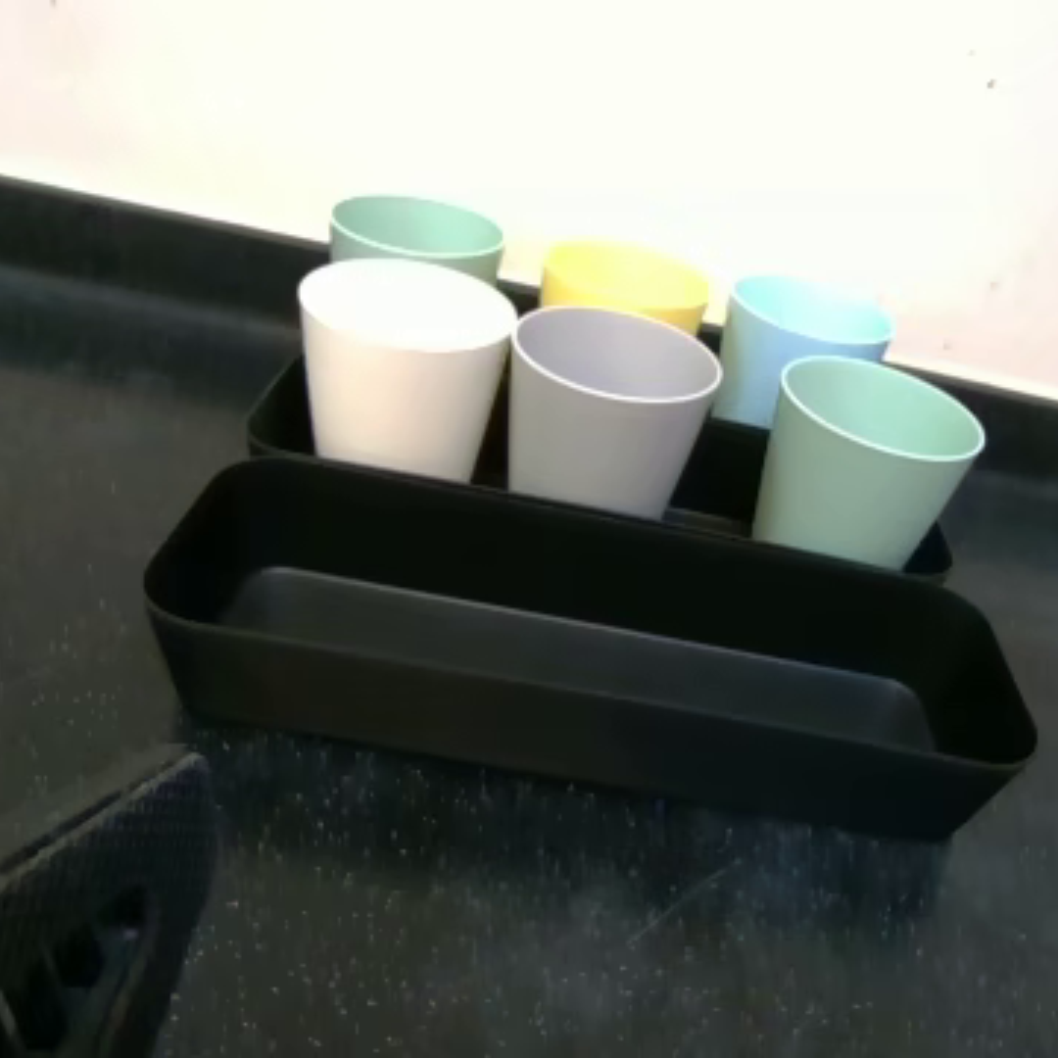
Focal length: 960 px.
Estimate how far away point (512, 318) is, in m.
0.346
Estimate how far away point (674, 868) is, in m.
0.269
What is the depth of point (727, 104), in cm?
43.2
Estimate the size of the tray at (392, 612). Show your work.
Physical size ≈ 26.1 cm
Opposite edges: (149, 569), (1029, 721)
Size in the image = sqrt((1029 - 149)^2 + (721 - 569)^2) = 893 px
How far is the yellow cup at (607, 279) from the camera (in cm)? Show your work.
Physical size ≈ 7.0 cm
Opposite edges: (544, 268), (706, 297)
Size in the image = sqrt((706 - 544)^2 + (297 - 268)^2) = 165 px
Depth = focal length * physical size / size in the image = 960 * 7.0 / 165 = 40.7 cm
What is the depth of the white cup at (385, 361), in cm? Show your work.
Physical size ≈ 6.6 cm
Opposite edges: (304, 346), (497, 383)
Size in the image = sqrt((497 - 304)^2 + (383 - 346)^2) = 197 px
Depth = focal length * physical size / size in the image = 960 * 6.6 / 197 = 32.2 cm
